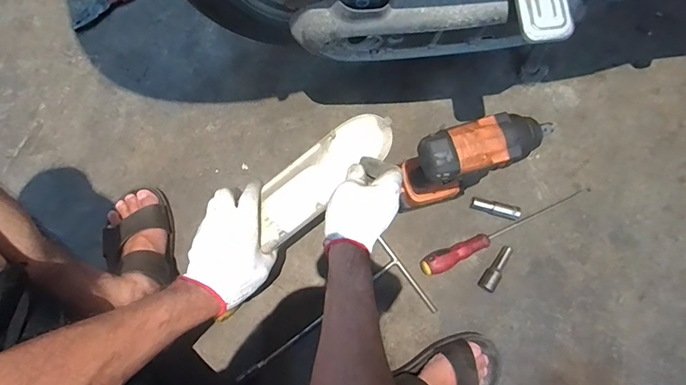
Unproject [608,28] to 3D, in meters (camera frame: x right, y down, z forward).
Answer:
(0.474, -0.294, 0.763)

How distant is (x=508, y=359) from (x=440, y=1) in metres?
0.540

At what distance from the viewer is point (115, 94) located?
71.0 centimetres

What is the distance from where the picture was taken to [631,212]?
0.727 metres

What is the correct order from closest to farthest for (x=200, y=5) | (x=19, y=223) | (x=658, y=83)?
(x=19, y=223), (x=200, y=5), (x=658, y=83)

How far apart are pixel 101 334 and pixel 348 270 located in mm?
227

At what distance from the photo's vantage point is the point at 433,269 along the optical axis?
2.153ft

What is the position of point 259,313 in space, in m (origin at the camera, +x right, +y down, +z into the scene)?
(-0.132, 0.189, 0.655)

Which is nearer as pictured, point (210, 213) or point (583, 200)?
point (210, 213)

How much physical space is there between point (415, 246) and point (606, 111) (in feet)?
1.369

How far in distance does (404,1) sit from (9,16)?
74.2cm

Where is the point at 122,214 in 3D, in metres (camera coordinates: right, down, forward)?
(-0.348, 0.035, 0.643)

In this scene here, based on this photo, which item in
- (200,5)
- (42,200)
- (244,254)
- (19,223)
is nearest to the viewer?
(19,223)

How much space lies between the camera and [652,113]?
0.761m

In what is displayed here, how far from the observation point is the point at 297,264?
674mm

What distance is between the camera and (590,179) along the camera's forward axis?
732 mm

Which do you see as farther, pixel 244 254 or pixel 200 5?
pixel 200 5

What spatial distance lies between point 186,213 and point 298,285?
220mm

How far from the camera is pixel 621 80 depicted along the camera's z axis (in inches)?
29.99

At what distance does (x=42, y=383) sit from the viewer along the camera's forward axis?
300 millimetres

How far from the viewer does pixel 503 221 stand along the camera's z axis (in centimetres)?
70.5

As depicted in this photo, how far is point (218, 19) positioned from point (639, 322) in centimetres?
80.7

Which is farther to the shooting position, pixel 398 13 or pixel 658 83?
pixel 658 83
